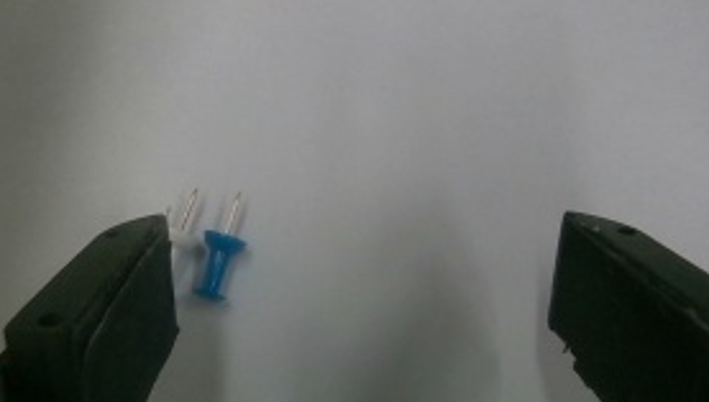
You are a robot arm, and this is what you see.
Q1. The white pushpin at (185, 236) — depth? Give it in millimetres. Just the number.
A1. 113

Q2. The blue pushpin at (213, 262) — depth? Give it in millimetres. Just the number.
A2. 109

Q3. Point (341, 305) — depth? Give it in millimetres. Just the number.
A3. 113

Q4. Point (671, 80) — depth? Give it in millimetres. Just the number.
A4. 146

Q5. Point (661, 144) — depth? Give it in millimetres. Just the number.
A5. 139

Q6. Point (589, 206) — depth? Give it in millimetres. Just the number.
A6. 130

